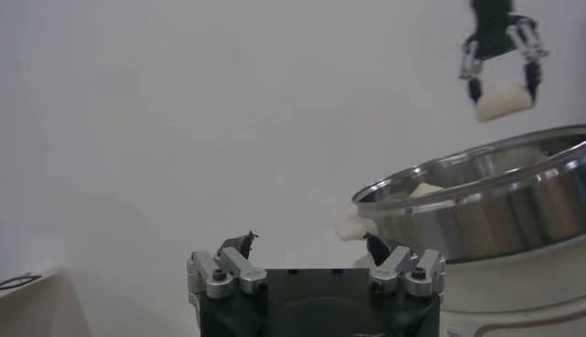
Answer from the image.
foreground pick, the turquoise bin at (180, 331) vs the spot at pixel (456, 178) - Can't see any turquoise bin
